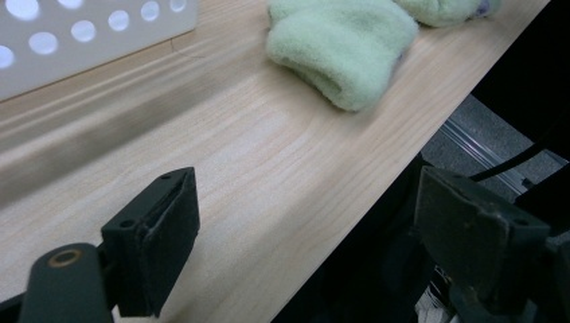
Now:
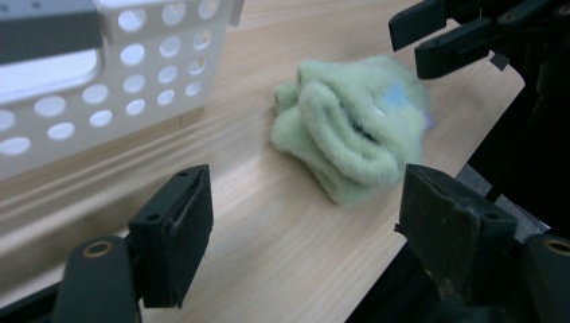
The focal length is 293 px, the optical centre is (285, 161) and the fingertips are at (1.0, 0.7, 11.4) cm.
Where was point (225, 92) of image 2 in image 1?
[217, 16]
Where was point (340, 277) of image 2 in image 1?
[350, 184]
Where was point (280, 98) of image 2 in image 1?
[272, 13]
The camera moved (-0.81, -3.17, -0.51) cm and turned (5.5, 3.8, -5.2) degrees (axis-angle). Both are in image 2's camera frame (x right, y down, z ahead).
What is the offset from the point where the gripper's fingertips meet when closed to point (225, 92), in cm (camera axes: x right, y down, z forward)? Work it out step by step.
Match in image 1: (217, 16)
Lens distortion: small
With the camera's turn undone = (217, 16) rotated by (-5.5, -3.8, 5.2) degrees = (211, 41)
Shift in y = 41 - 92 = -51 px
Pixels from centre = 41 - 161 = -120 px
Depth = (focal length × move down - pixels from centre × move ahead) / shift = (293 × (-3.17) - (-120) × (-0.51)) / (-51) = (-928.81 - 61.2) / (-51) = -990.01 / (-51) = 19.4 cm
Right of the camera = (x - centre x) × depth / focal length = (225 - 285) × 19.4 / 293 = -4.0 cm
Down from the camera = (y - centre y) × depth / focal length = (92 - 161) × 19.4 / 293 = -4.6 cm
From the fingertips = (right, down, depth) - fingertips = (-4.0, -4.6, 19.4) - (1.0, 0.7, 11.4) = (-5.0, -5.3, 8.0) cm
Would the fingertips close on that exact spot? no
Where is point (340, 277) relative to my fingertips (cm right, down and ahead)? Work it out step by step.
Match in image 1: (350, 184)
Lens distortion: small
With the camera's turn undone = (350, 184) rotated by (-5.5, -3.8, 5.2) degrees = (327, 217)
Shift in y = 217 - 277 = -60 px
Pixels from centre = 217 - 161 = 56 px
Depth = (focal length × move down - pixels from centre × move ahead) / shift = (293 × (-3.17) - 56 × (-0.51)) / (-60) = (-928.81 - (-28.56)) / (-60) = -900.25 / (-60) = 15.0 cm
Right of the camera = (x - centre x) × depth / focal length = (340 - 285) × 15.0 / 293 = 2.8 cm
Down from the camera = (y - centre y) × depth / focal length = (277 - 161) × 15.0 / 293 = 5.9 cm
From the fingertips = (right, down, depth) - fingertips = (2.8, 5.9, 15.0) - (1.0, 0.7, 11.4) = (1.8, 5.2, 3.6) cm
Would the fingertips close on that exact spot? no
